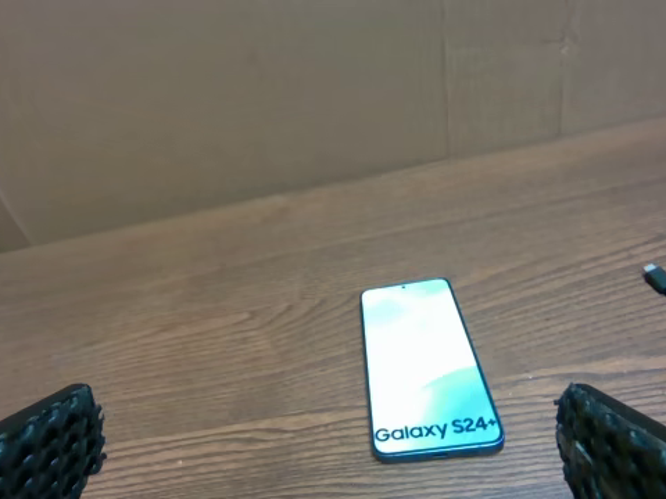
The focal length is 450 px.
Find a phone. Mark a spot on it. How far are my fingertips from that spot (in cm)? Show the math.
Where the fingertips would meet: pixel (311, 409), depth ≈ 9.5 cm
Phone: pixel (433, 410), depth ≈ 27.3 cm
Forward = object depth - fingertip depth = 27.3 - 9.5 = 17.8 cm
Right of the fingertips ≈ 7.2 cm
Down from the fingertips ≈ 6.4 cm
Straight-line distance = sqrt(forward^2 + right^2 + down^2) = sqrt(17.8^2 + 7.2^2 + 6.4^2) = 20.2 cm
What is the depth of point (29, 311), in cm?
49.7
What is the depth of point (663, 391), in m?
0.261
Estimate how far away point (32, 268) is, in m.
0.591
